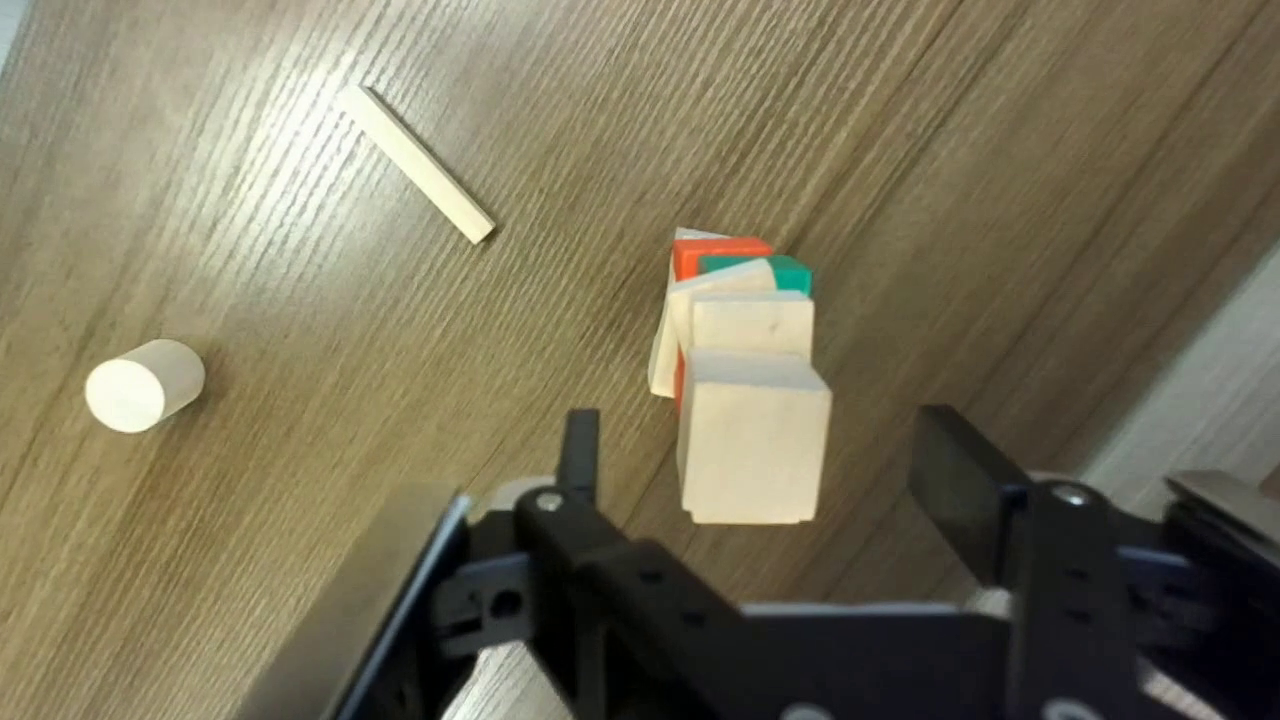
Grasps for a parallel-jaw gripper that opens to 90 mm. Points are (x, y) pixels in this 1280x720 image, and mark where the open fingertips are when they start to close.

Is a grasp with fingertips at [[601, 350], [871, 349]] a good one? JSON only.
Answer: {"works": true}

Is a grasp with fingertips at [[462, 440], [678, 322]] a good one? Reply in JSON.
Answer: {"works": false, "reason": "finger_hits_object"}

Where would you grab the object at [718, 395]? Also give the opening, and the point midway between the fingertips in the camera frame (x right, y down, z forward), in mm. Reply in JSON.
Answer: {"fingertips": [[641, 376], [839, 363]], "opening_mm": 59, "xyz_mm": [30, 2, 219]}

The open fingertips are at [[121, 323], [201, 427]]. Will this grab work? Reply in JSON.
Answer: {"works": true}

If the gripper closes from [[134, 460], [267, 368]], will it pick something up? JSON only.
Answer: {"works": false, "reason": "slips"}

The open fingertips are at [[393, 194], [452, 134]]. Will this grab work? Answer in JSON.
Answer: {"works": true}

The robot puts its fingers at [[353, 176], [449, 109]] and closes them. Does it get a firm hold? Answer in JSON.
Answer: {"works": true}

